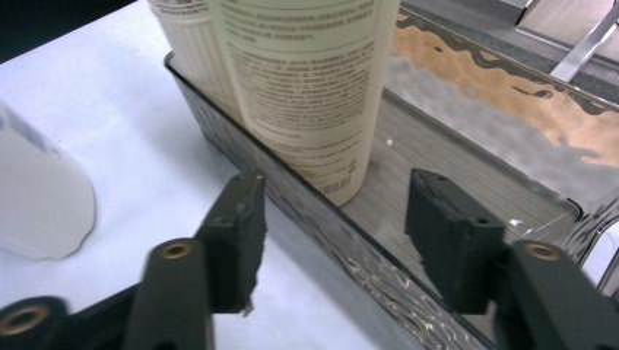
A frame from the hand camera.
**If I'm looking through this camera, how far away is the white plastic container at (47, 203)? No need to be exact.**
0.19 metres

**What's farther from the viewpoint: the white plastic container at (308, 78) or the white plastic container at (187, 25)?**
The white plastic container at (187, 25)

